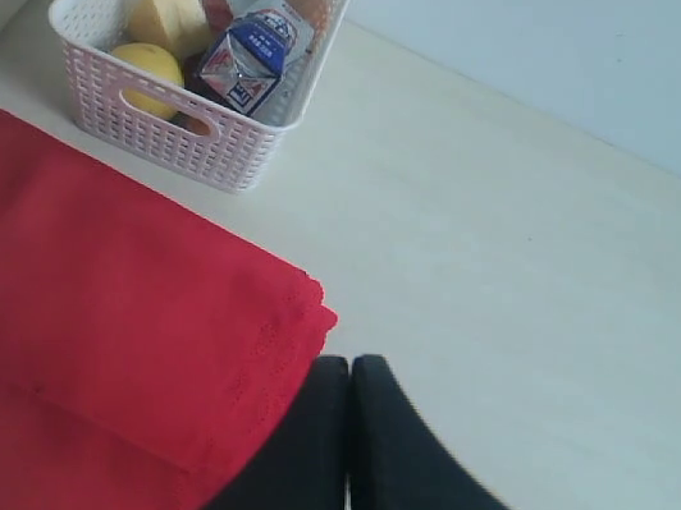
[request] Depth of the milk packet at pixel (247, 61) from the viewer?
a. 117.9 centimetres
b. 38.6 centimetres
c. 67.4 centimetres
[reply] b
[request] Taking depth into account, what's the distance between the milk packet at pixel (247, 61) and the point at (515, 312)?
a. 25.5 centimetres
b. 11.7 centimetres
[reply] a
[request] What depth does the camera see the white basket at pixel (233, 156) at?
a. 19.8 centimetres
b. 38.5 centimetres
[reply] b
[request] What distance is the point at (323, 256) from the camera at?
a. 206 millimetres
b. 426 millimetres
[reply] b
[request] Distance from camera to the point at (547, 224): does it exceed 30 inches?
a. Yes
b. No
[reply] b
